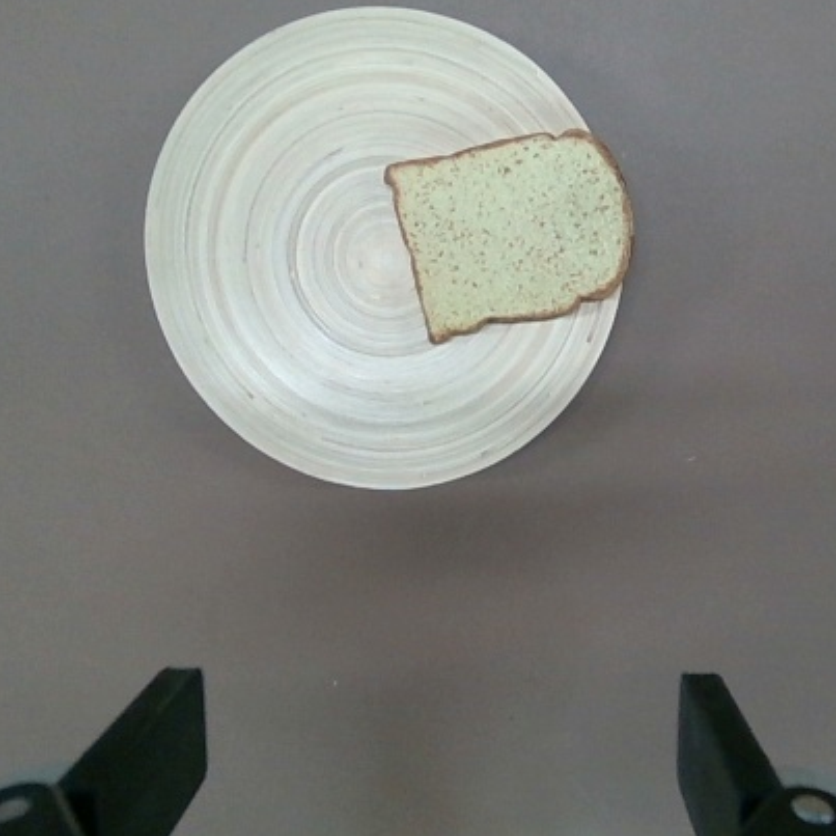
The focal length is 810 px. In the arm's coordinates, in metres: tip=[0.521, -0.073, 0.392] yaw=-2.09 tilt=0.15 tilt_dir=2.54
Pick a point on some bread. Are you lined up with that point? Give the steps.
Bread: pixel (515, 225)
Where the gripper would land: (486, 346)
Offset right in the image ~ 0.020 m
Offset up in the image ~ 0.080 m
Image right, in the arm's axes = (cos(yaw), sin(yaw)) = (cos(-2.09), sin(-2.09)) = (-0.496, -0.868)
Image up, in the arm's axes = (-sin(yaw), cos(yaw)) = (0.868, -0.496)
Move = offset right * image right + offset up * image up = 0.020 * (-0.496, -0.868) + 0.080 * (0.868, -0.496) = (0.060, -0.057) m
Goal = tip + move = (0.521, -0.073) + (0.060, -0.057) = (0.581, -0.130) m
Distance to move = sqrt(0.060**2 + (-0.057)**2) = 0.083 m
Lined up (within 0.02 m)? 0.083 >= 0.02, so no
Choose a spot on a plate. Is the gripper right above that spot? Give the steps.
Plate: pixel (274, 252)
Where the gripper would land: (486, 346)
Offset right in the image ~ -0.138 m
Offset up in the image ~ 0.065 m
Image right, in the arm's axes = (cos(yaw), sin(yaw)) = (cos(-2.09), sin(-2.09)) = (-0.496, -0.868)
Image up, in the arm's axes = (-sin(yaw), cos(yaw)) = (0.868, -0.496)
Move = offset right * image right + offset up * image up = -0.138 * (-0.496, -0.868) + 0.065 * (0.868, -0.496) = (0.125, 0.088) m
Goal = tip + move = (0.521, -0.073) + (0.125, 0.088) = (0.646, 0.015) m
Distance to move = sqrt(0.125**2 + 0.088**2) = 0.153 m
Lined up (within 0.02 m)? 0.153 >= 0.02, so no
